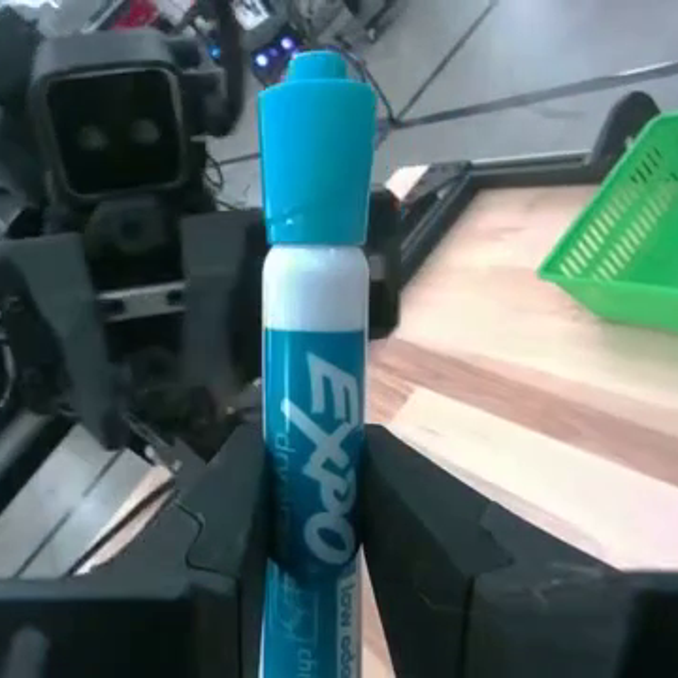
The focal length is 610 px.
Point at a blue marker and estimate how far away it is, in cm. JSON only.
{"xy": [315, 110], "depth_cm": 8.4}
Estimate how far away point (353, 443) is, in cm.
9.2
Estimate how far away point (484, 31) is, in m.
3.168
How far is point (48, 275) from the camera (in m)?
0.182
